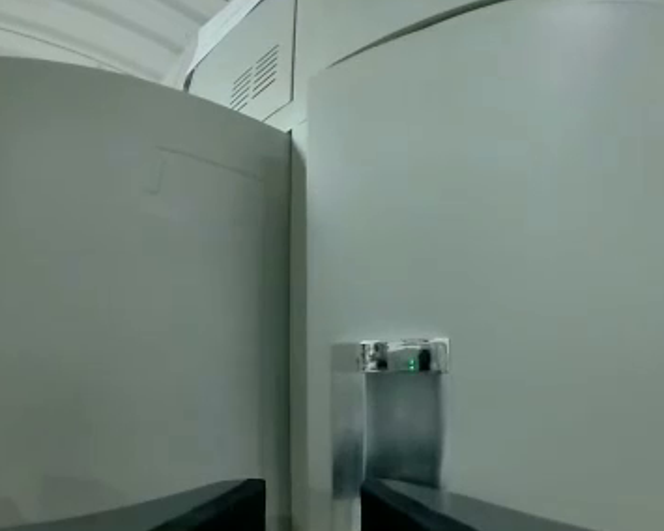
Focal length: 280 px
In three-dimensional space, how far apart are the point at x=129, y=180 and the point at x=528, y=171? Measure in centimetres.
16.4cm.

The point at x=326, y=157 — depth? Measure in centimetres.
16.0cm.

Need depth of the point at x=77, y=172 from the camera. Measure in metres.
0.103m.

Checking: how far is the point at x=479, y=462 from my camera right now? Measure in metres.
0.078m.

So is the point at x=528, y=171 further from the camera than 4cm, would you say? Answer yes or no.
Yes.

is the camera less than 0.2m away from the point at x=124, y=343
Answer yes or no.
Yes.

